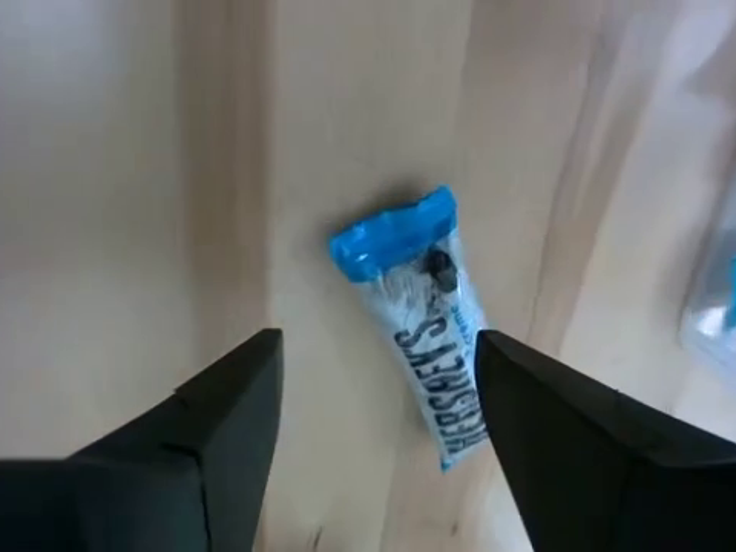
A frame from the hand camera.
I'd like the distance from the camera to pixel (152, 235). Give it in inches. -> Roughly 4.3 inches
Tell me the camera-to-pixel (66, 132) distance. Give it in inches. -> Roughly 3.7 inches
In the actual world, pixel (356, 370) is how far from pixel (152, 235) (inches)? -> Roughly 2.7 inches
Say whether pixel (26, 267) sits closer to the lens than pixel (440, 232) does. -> Yep
